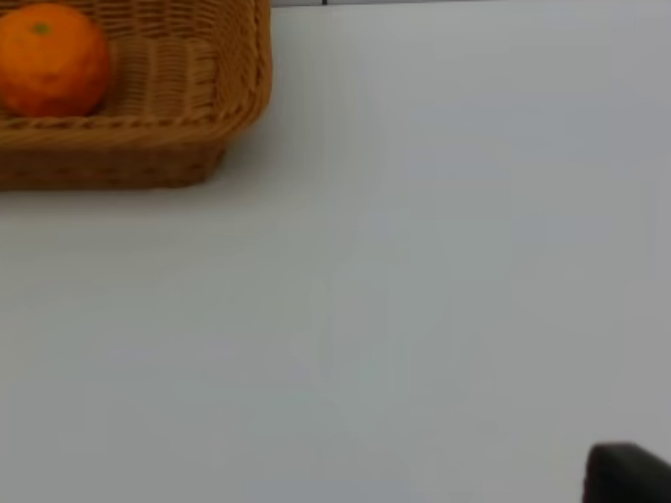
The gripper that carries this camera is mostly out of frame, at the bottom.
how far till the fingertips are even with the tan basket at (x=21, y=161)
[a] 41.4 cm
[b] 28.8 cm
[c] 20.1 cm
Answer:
[a] 41.4 cm
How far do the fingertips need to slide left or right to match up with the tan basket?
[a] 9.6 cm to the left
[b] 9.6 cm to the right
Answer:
[a] 9.6 cm to the left
